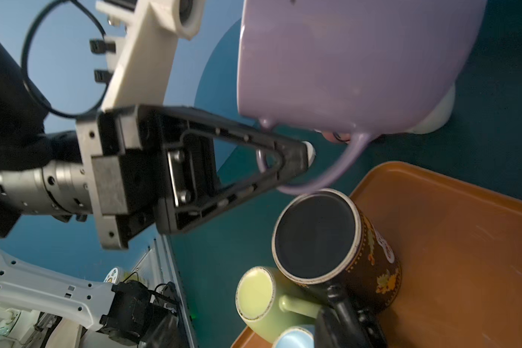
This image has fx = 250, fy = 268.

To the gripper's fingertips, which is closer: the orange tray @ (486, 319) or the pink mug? the pink mug
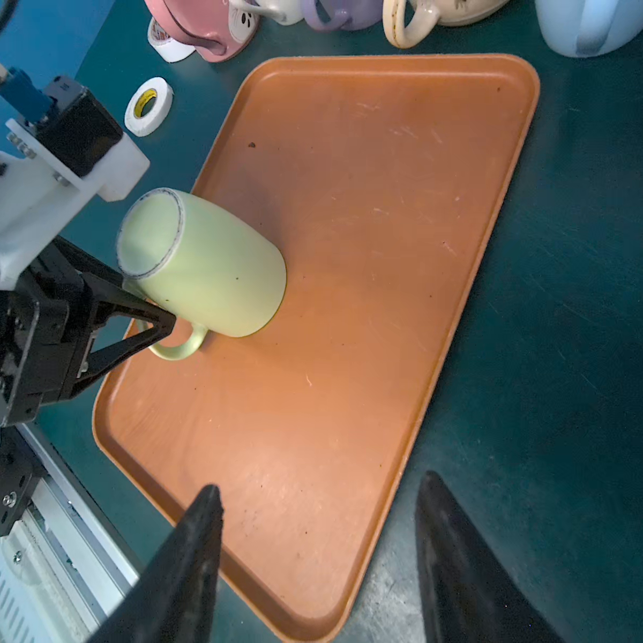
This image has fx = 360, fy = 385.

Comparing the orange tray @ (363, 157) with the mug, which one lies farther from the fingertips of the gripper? the orange tray
